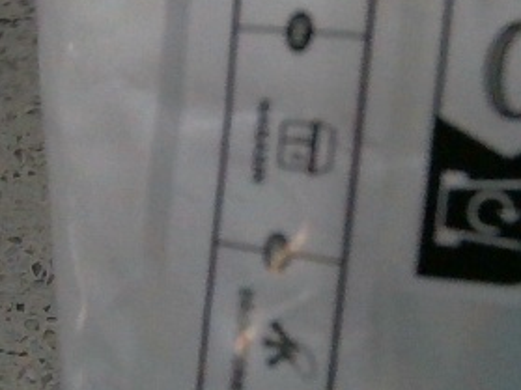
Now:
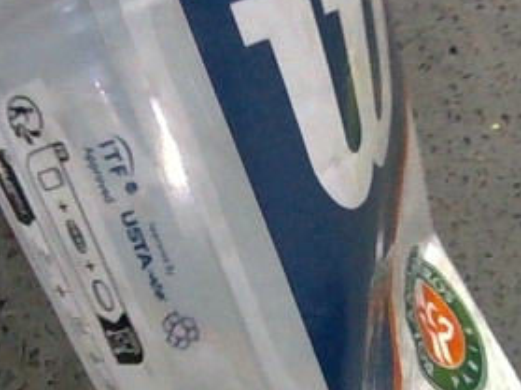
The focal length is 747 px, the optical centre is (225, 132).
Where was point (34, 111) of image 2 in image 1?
moved
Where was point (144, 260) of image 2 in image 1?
moved
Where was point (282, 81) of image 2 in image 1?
moved
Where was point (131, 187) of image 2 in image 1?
moved
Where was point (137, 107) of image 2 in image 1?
moved
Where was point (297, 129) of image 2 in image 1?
moved
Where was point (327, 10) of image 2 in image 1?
moved
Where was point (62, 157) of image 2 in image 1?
moved
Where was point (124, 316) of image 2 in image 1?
moved
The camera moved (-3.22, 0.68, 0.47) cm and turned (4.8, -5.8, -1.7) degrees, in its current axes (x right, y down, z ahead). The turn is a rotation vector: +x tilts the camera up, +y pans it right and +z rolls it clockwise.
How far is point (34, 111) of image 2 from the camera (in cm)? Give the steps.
Same point in image 1: it moved, so can't triangulate
Depth: about 8.1 cm
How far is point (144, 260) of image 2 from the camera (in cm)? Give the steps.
Same point in image 1: it moved, so can't triangulate
Depth: about 8.2 cm
